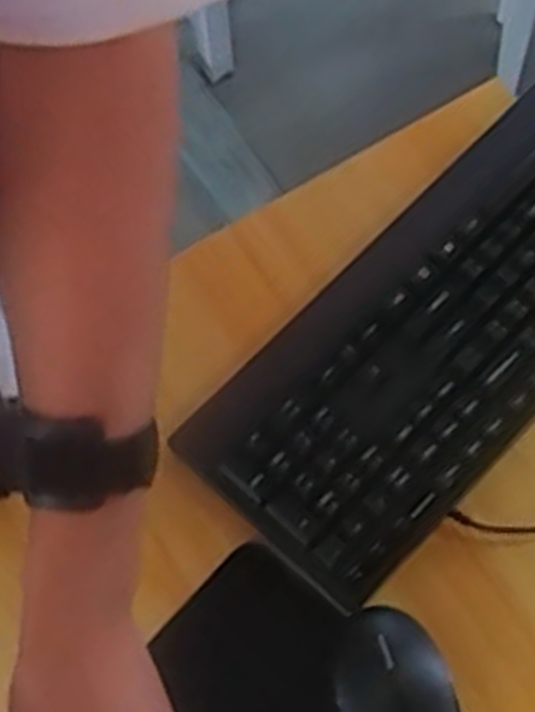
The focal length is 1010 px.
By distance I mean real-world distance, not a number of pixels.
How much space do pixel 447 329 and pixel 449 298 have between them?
0.021 m

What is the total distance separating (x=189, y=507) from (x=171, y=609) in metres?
0.062

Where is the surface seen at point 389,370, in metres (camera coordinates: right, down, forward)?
(0.073, 0.010, 0.601)

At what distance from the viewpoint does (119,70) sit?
36.0cm

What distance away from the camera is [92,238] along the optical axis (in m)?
0.374

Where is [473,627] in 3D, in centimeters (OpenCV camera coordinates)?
(11.7, 15.5, 55.6)

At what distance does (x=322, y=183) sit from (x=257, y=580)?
0.916 ft

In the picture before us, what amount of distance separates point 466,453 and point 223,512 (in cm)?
14.6

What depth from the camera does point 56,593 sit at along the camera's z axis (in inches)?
15.65

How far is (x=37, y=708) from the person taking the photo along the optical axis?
1.329ft

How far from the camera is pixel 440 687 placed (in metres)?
0.522

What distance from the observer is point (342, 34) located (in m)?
1.778

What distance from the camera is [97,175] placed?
14.51 inches

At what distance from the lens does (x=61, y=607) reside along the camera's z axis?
397mm

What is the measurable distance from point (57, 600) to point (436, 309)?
0.316 meters

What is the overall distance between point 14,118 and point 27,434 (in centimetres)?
11.5

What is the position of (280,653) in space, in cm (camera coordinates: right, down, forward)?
(0.7, 16.5, 54.2)

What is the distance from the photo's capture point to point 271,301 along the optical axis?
0.653m
